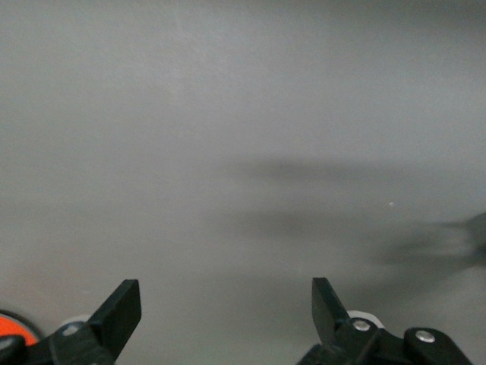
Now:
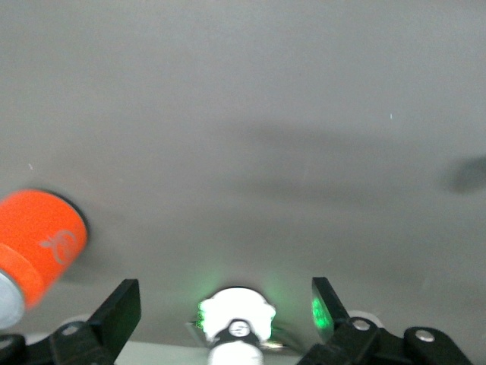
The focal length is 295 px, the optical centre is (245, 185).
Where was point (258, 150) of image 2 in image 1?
[234, 249]
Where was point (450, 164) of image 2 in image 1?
[461, 251]
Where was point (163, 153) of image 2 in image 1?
[124, 258]
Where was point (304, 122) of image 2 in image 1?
[284, 215]
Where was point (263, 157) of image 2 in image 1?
[240, 256]
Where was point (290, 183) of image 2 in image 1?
[275, 283]
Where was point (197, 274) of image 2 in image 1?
out of view
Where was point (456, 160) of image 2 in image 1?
[467, 246]
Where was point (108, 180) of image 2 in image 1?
[61, 291]
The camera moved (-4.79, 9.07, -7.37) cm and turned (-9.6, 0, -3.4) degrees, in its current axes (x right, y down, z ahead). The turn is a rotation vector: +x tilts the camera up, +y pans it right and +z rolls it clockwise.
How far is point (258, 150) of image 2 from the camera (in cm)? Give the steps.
In image 1: (234, 249)
Lens distortion: small
With the camera's turn undone = (234, 249) rotated by (9.6, 0, 3.4) degrees = (232, 198)
Shift in y = 198 - 150 = 48 px
Pixels from centre = 198 - 185 = 13 px
Depth = (focal length * move down - pixels from centre * move ahead) / shift = (295 * 9.07 - 13 * (-7.37)) / 48 = (2675.65 - (-95.81)) / 48 = 2771.46 / 48 = 57.7 cm
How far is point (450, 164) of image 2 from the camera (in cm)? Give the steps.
In image 1: (461, 251)
Lens distortion: small
With the camera's turn undone = (461, 251) rotated by (9.6, 0, 3.4) degrees = (453, 213)
Shift in y = 213 - 164 = 49 px
Pixels from centre = 213 - 185 = 28 px
Depth = (focal length * move down - pixels from centre * move ahead) / shift = (295 * 9.07 - 28 * (-7.37)) / 49 = (2675.65 - (-206.36)) / 49 = 2882.01 / 49 = 58.8 cm
